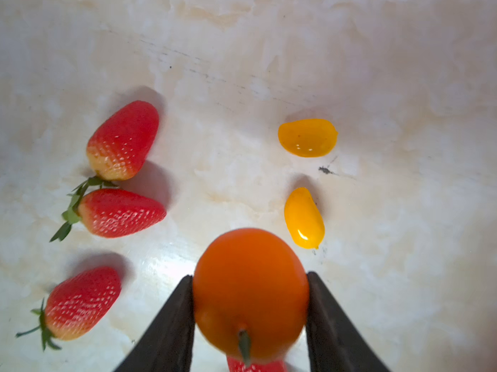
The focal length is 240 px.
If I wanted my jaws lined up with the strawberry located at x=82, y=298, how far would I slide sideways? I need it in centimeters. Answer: Left: 12.5 centimeters.
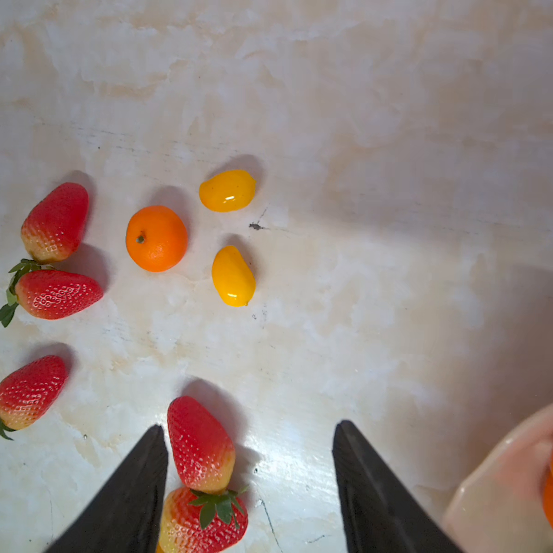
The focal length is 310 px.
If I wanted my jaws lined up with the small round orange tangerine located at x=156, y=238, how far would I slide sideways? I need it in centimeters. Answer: Left: 6.5 centimeters.
